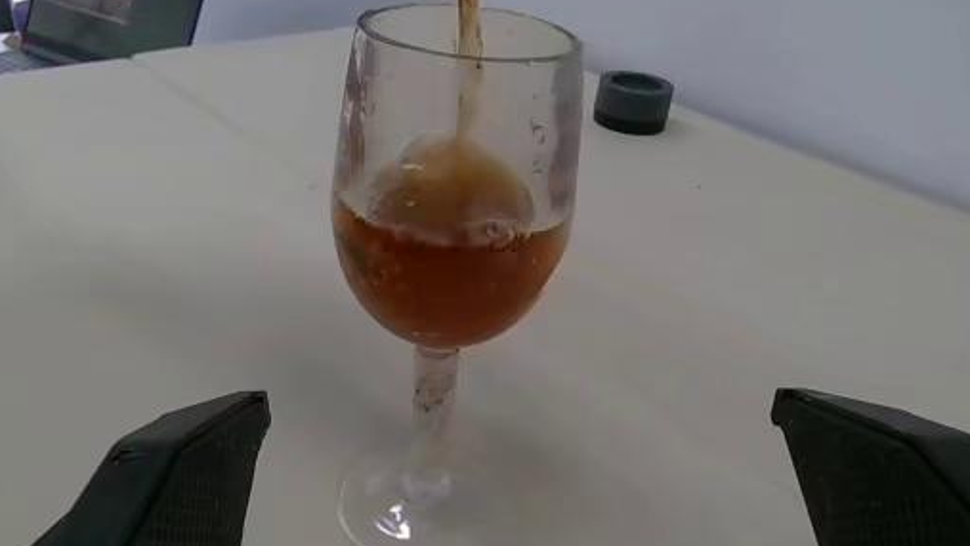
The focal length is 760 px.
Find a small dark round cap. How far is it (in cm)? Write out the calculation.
Position in the image: (632, 100)
Opposite edges: (599, 96), (668, 110)
Size in pixels = √((668 - 599)² + (110 - 96)²) = 70 px
True size ≈ 5.8 cm
Depth = focal length × true size / size in pixels = 760 × 5.8 / 70 = 63.0 cm
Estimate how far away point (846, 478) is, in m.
0.086
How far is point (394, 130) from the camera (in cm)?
19.0
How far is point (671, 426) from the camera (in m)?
0.331
